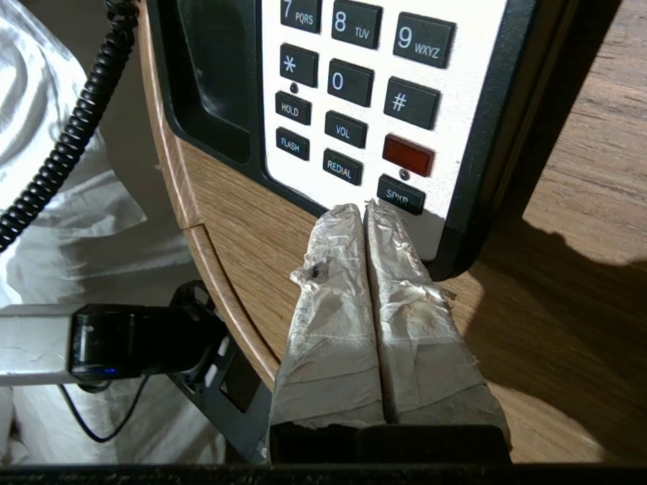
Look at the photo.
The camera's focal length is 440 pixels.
- Euclidean distance the SPKR key at pixel (401, 193) to the keypad at pixel (363, 100) (centimeters): 2.8
- the keypad at pixel (363, 100) z-depth (centimeters): 12.1
- depth at the red key at pixel (408, 154) (centimeters): 12.0
- farther target (the SPKR key at pixel (401, 193), the point at (181, 128)): point at (181, 128)
- measured distance the red key at pixel (408, 154) to the point at (329, 197) (centimeters): 3.9
- the point at (148, 174) depth (centimeters): 54.7
